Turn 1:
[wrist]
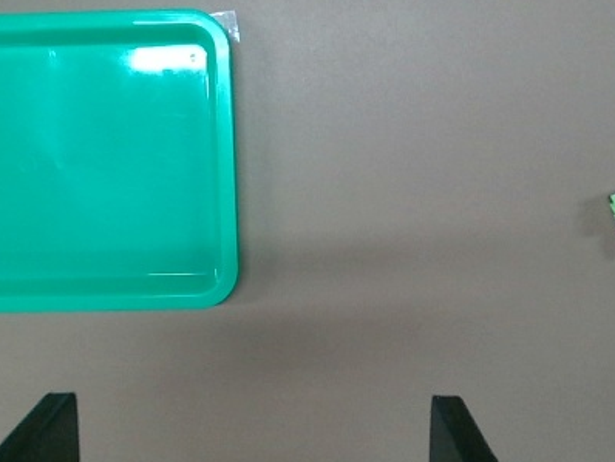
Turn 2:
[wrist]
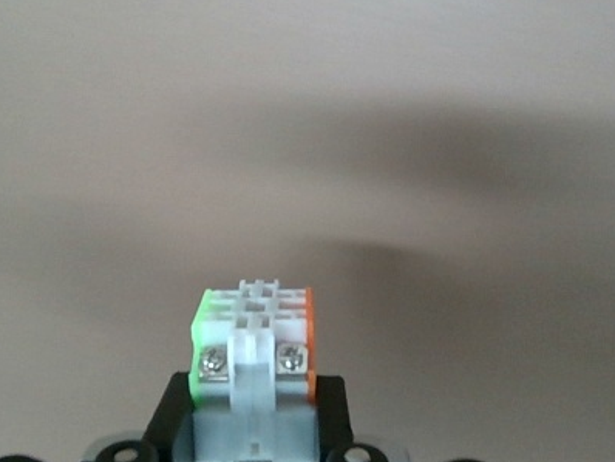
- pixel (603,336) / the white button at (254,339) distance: 0.180m
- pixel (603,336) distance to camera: 0.259m
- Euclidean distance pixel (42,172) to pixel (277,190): 0.117m
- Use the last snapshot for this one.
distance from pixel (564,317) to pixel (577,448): 0.067m
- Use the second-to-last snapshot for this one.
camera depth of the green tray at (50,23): 0.497m
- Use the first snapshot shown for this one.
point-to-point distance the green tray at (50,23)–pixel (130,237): 0.202m
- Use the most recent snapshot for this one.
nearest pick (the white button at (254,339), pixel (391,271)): The white button at (254,339)
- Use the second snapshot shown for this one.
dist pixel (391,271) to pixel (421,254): 0.015m
